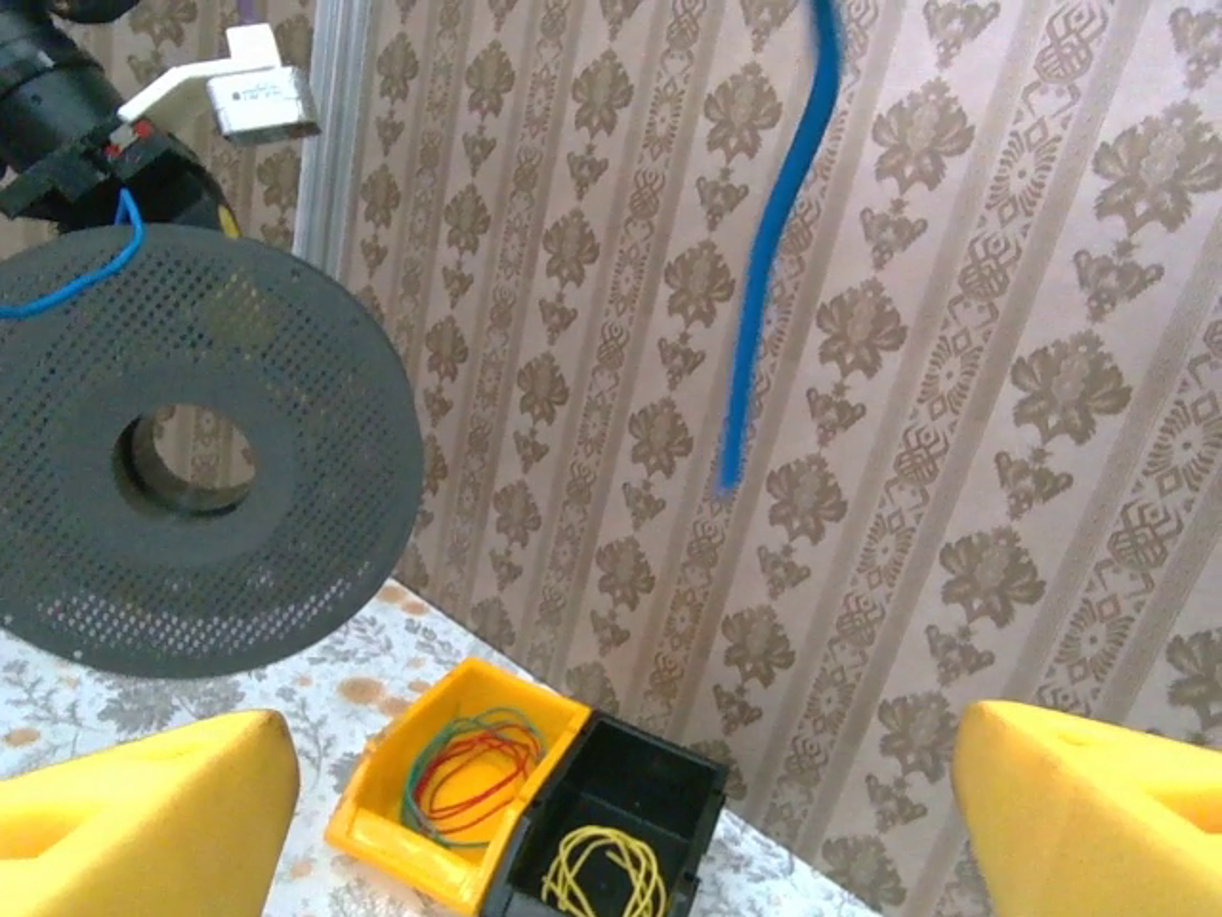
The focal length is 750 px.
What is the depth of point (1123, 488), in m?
0.46
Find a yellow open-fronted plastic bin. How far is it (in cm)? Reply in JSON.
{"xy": [367, 830], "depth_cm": 50.6}
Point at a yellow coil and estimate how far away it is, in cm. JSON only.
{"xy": [631, 854], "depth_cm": 56.7}
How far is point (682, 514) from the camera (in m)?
0.66
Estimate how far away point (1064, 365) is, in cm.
47.3
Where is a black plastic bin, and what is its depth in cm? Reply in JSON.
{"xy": [621, 778], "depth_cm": 61.8}
